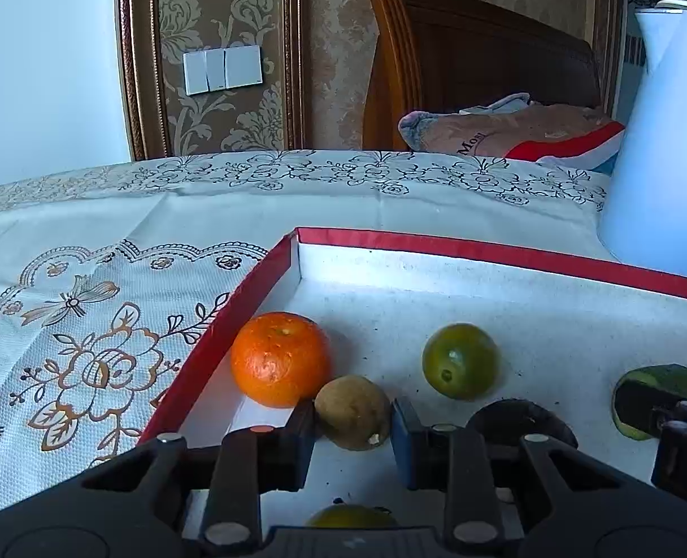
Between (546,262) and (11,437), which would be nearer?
(11,437)

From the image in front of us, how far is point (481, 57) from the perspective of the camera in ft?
3.889

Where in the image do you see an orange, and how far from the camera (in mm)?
(279, 359), 158 mm

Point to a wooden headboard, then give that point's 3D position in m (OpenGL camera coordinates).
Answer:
[470,57], at (0.391, 0.700, -1.153)

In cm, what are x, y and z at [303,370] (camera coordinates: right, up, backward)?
(-1.6, -3.5, -15.9)

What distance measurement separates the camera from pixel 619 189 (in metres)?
0.291

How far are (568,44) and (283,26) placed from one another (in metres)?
1.620

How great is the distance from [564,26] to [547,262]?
2.245m

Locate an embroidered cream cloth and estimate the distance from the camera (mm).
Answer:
[75,283], 262 mm

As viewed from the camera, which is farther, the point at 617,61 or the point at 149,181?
the point at 617,61

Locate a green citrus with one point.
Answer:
[460, 362]

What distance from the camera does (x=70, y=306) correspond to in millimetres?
231

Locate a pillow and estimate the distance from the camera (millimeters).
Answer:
(516, 127), 1019 millimeters

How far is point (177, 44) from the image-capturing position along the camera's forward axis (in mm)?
681

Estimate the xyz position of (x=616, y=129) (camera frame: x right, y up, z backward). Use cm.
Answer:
(111.7, 63.9, -140.4)

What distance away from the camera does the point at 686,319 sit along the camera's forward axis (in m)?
0.208

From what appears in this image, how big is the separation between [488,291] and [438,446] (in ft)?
0.496

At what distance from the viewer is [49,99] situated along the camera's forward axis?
61.1cm

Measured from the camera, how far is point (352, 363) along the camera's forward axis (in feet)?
0.645

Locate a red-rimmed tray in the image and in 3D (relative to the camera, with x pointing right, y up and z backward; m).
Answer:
(527, 257), at (0.104, 0.013, -0.224)

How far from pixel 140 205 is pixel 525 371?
355 mm

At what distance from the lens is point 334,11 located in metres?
0.919
